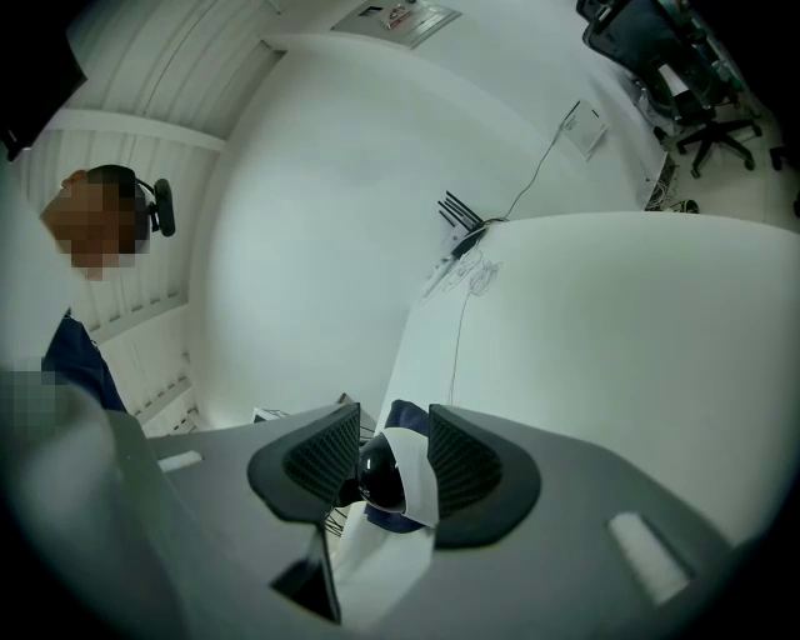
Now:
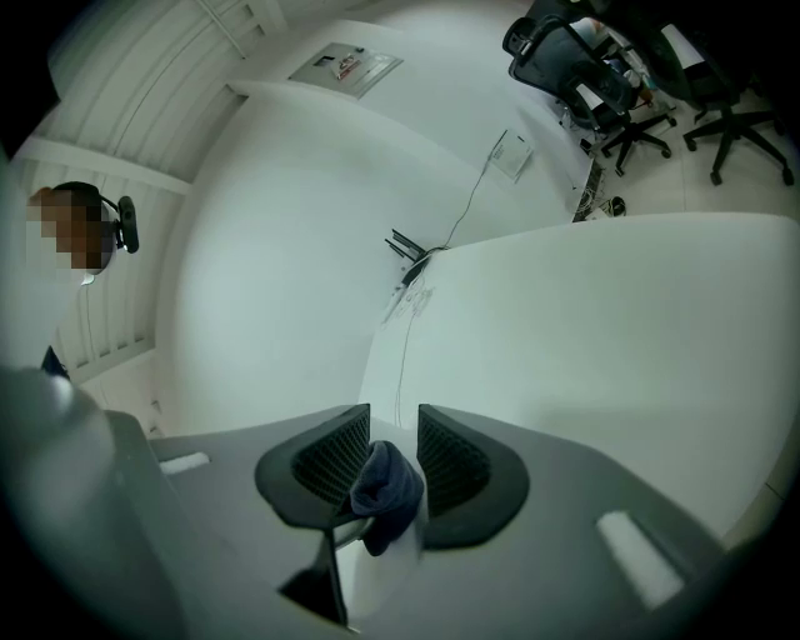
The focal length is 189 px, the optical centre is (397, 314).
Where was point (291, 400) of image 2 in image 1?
[319, 364]
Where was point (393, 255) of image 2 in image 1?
[443, 223]
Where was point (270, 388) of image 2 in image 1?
[299, 350]
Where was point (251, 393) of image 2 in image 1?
[280, 353]
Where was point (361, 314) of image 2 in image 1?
[401, 284]
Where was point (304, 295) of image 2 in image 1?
[342, 259]
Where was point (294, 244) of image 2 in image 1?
[334, 203]
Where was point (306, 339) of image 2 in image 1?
[340, 305]
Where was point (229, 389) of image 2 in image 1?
[259, 347]
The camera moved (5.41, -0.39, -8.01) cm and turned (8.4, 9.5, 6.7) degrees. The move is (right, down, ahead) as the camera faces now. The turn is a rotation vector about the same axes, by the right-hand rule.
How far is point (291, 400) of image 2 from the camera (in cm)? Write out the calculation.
In image 1: (319, 364)
Lens distortion: too large to triangulate
Depth: about 128.4 cm
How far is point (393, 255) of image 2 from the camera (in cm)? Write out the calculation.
In image 1: (443, 223)
Lens distortion: small
With the camera's turn undone = (443, 223) rotated by (-8.4, -9.5, -6.7) degrees = (401, 254)
Disparity in x = 401 - 393 = 8 px, too small to triangulate
Depth: about 107.8 cm
